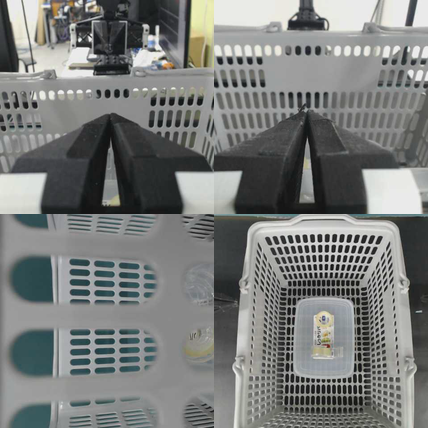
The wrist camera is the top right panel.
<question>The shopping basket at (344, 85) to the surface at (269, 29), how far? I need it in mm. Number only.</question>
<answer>153</answer>
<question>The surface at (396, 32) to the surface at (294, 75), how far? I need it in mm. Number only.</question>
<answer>169</answer>
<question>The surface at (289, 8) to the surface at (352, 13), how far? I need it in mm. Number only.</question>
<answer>297</answer>
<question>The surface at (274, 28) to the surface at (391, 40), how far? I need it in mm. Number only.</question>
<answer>173</answer>
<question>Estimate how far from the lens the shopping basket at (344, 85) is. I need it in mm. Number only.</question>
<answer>476</answer>
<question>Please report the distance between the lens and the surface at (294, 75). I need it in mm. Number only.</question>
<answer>456</answer>
